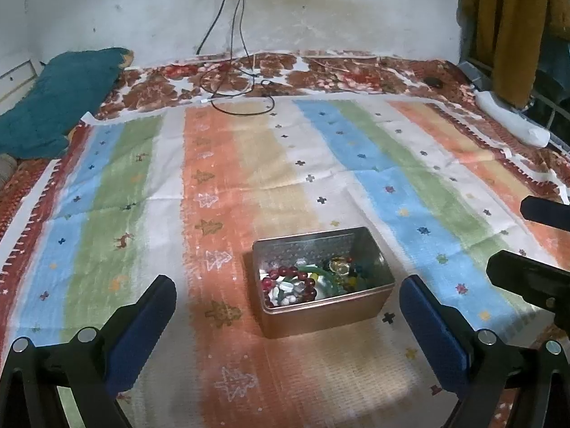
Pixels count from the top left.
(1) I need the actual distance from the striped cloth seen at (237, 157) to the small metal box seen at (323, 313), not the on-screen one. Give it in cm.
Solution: 37.7 centimeters.
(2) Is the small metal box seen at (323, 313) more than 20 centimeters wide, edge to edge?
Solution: No.
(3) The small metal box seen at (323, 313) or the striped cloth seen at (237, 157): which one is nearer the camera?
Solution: The small metal box.
